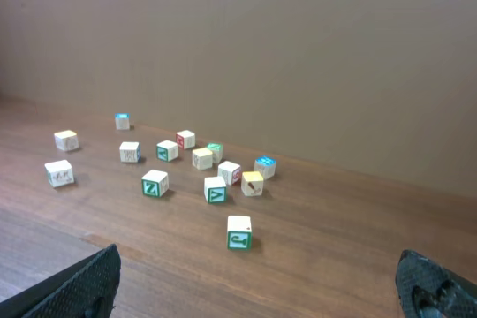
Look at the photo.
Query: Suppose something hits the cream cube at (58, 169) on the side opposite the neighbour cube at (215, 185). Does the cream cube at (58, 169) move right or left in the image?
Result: Right
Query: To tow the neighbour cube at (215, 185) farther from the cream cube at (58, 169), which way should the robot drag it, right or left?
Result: Right
